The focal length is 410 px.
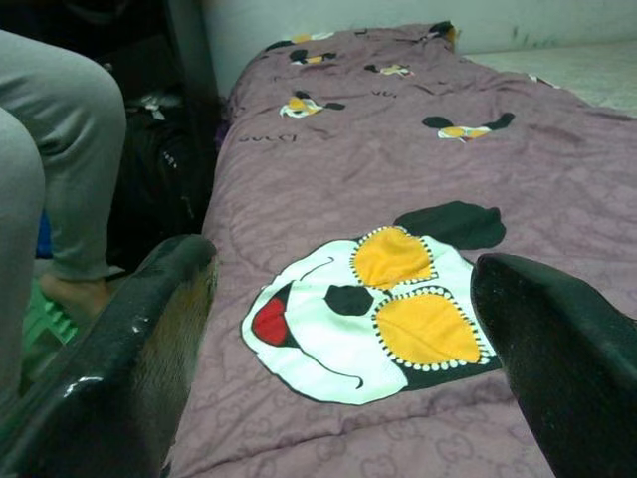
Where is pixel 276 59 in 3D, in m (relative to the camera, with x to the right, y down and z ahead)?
(-0.126, -0.507, 1.160)

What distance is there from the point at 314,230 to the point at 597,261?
0.240 meters

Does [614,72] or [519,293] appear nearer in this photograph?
[519,293]

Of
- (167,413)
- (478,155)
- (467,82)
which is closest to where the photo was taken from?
(167,413)

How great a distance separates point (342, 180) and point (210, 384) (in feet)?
1.040

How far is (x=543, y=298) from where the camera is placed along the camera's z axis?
0.073 meters

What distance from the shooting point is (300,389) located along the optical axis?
0.243 m

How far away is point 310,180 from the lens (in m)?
0.522

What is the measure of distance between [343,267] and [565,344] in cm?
27.8

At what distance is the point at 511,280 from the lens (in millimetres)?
84

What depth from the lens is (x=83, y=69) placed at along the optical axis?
2.000 ft

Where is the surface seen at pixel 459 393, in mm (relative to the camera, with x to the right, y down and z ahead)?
(75, 85, 217)

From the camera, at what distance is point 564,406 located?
0.220ft

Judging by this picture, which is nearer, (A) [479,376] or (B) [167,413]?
(B) [167,413]

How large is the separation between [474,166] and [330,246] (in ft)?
0.816

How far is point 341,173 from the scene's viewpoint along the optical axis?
1.744 ft

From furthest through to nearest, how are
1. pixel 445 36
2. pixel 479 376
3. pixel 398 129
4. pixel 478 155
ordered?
pixel 445 36
pixel 398 129
pixel 478 155
pixel 479 376

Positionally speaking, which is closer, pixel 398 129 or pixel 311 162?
pixel 311 162

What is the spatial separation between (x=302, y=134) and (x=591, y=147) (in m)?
0.419

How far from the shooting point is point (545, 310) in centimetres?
7.2

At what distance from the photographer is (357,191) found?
48.0cm

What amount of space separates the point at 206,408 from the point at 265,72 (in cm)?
99.7

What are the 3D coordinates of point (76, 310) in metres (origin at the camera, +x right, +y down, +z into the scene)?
(-0.498, 0.151, 0.824)
